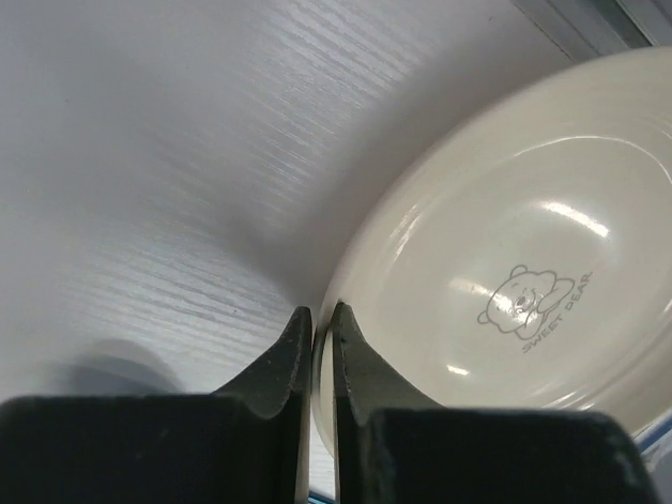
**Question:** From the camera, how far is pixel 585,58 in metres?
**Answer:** 0.134 meters.

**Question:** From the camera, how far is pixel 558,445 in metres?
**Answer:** 0.032 meters.

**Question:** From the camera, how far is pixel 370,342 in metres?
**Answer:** 0.161 meters.

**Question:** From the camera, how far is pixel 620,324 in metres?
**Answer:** 0.190 meters.

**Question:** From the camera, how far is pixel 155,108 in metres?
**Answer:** 0.111 meters.

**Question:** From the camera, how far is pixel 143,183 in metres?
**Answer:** 0.120 meters.

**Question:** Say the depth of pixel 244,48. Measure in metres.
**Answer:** 0.109 meters.

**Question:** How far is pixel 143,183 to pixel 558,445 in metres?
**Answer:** 0.119 meters.

